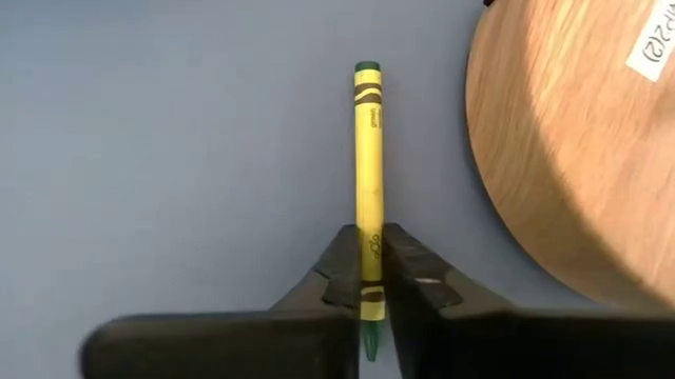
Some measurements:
What's the sideways correction so the jaws line up with the wooden disc?
Answer:
4.0 cm right
whats the distance to the yellow crayon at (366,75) from the gripper fingers
Answer:
5.2 cm
